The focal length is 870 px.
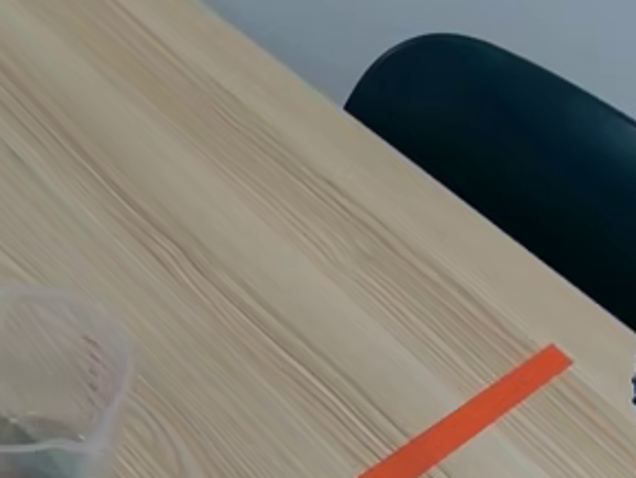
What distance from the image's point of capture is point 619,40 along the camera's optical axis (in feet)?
3.440

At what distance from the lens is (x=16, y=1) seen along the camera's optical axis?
761 millimetres

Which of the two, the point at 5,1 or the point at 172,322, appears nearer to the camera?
the point at 172,322

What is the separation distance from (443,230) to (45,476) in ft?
1.183

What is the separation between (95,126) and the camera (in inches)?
25.62

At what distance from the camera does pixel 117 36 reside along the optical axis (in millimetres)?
751

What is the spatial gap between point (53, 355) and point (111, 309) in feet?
0.325

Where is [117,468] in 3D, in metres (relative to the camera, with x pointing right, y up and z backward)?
(-0.102, -0.117, -0.435)

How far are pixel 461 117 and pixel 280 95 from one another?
14.9 cm

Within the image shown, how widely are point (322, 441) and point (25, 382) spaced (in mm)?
162

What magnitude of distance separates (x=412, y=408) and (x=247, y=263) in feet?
0.487

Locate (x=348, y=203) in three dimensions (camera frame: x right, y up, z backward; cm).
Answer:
(2.3, 2.5, -63.7)

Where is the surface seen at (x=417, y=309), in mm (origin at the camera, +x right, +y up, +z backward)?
(65, -47, -564)

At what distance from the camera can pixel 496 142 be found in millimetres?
680

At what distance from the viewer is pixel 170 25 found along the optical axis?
781mm

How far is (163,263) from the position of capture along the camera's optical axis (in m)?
0.555

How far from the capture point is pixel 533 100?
677 millimetres

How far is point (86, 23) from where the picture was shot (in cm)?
75.6

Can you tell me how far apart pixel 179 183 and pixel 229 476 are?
0.244 meters
